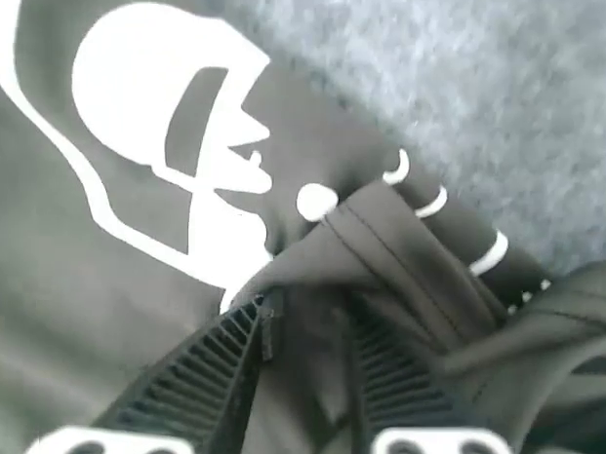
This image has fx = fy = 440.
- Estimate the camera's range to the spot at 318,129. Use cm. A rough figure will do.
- about 12 cm
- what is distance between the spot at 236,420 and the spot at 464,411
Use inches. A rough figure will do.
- about 2 in
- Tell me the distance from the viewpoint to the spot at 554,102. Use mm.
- about 125 mm
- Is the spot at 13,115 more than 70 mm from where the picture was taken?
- yes
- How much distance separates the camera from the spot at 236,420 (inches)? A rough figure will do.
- about 4 in
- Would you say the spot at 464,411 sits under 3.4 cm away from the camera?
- no
